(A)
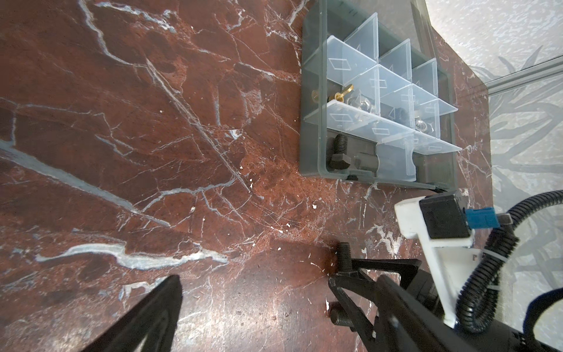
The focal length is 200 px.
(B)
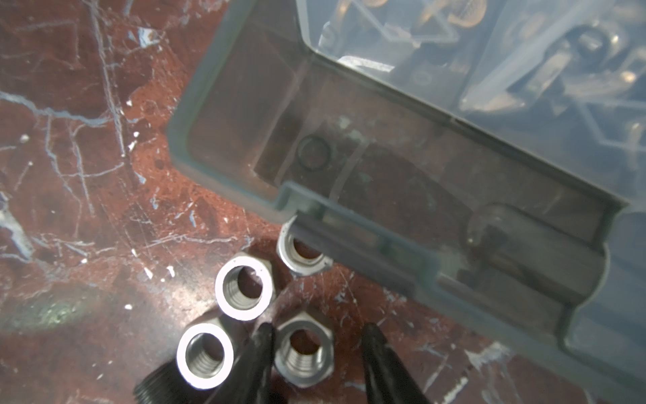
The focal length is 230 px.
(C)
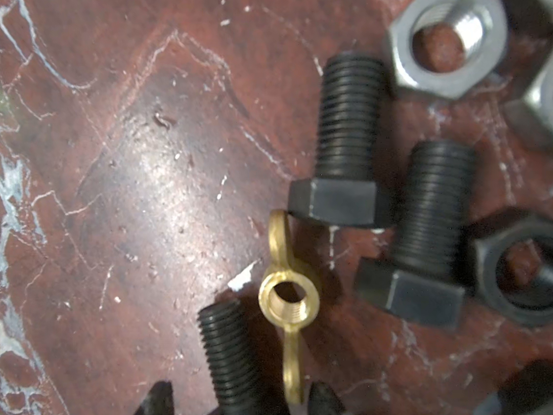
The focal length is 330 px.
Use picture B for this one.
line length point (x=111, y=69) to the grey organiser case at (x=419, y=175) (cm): 15.9
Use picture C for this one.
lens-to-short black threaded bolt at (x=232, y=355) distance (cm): 9.6
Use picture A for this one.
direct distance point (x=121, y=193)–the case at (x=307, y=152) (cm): 17.1
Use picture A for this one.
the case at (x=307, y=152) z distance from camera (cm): 21.8
